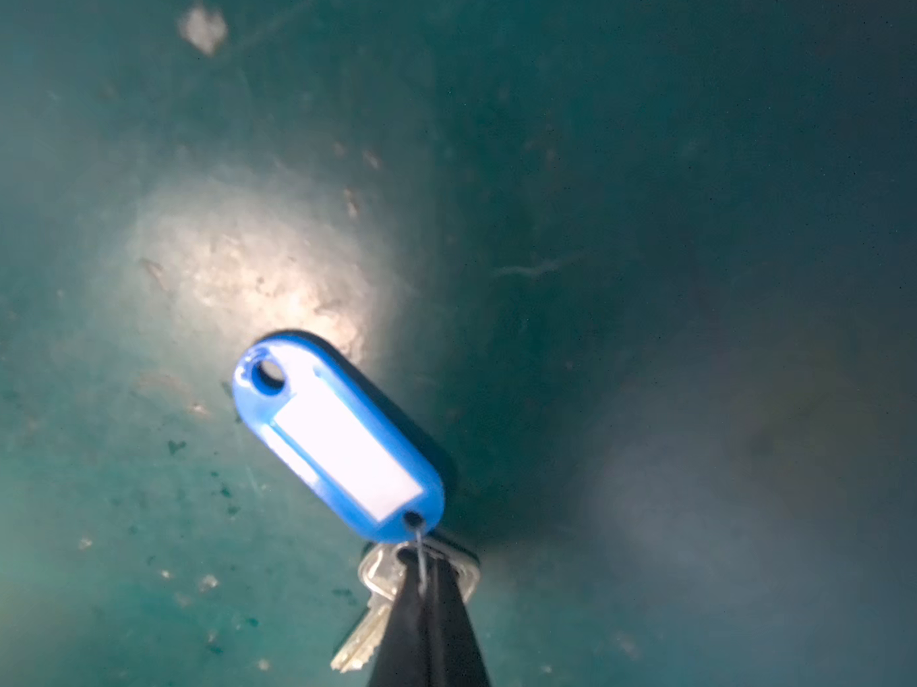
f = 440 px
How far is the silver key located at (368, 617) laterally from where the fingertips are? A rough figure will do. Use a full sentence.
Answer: Centering the tool tip on the silver key located at (368, 617) calls for a sideways translation of 1cm left.
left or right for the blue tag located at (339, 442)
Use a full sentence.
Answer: The blue tag located at (339, 442) is positioned to the gripper's left.
